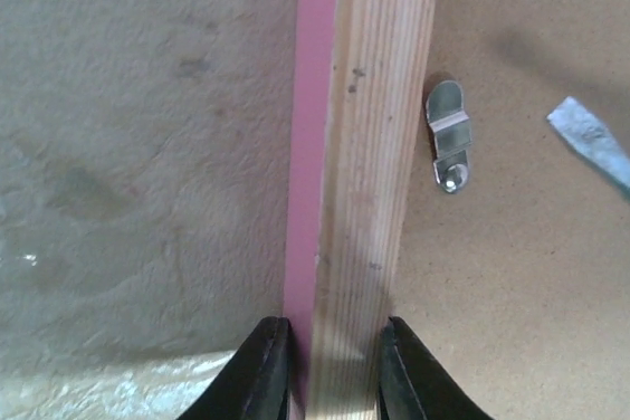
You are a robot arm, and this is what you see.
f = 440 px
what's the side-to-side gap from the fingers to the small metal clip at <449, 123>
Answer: My estimate is 2.4 centimeters right.
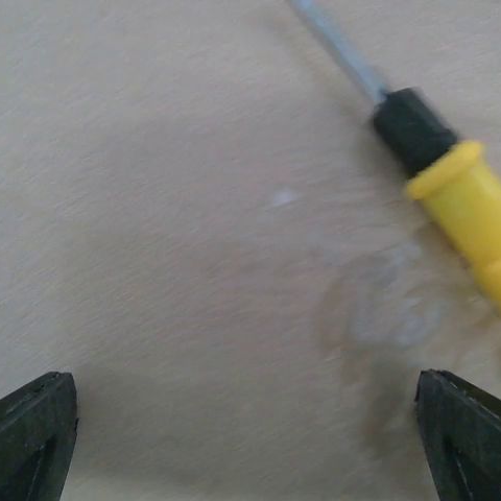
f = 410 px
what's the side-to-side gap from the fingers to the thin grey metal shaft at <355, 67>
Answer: My estimate is 2.9 centimeters right.
